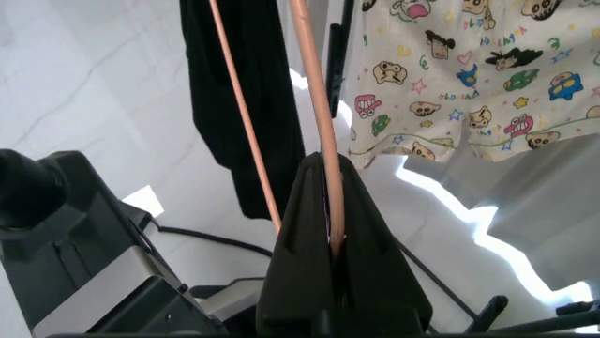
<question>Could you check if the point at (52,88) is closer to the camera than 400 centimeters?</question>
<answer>yep</answer>
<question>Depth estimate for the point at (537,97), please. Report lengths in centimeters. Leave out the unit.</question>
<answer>51.1</answer>
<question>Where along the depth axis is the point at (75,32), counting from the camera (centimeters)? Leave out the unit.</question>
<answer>185.5</answer>
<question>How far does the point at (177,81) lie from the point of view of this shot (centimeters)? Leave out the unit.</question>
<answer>159.0</answer>
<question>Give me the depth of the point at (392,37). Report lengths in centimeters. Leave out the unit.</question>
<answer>42.9</answer>
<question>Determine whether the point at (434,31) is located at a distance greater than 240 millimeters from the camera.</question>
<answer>yep</answer>
